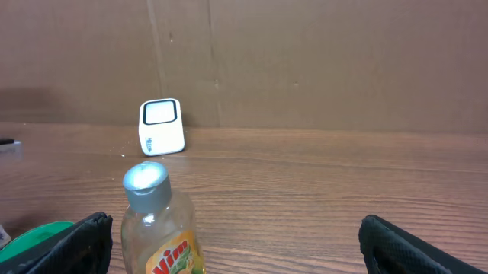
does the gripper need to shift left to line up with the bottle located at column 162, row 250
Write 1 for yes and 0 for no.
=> 1
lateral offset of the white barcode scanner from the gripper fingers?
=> Left by 16.8 centimetres.
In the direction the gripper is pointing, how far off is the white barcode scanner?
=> 39.1 centimetres.
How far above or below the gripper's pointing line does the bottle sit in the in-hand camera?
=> Down by 7.8 centimetres.
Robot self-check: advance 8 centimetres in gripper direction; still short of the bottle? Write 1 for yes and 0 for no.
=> 0
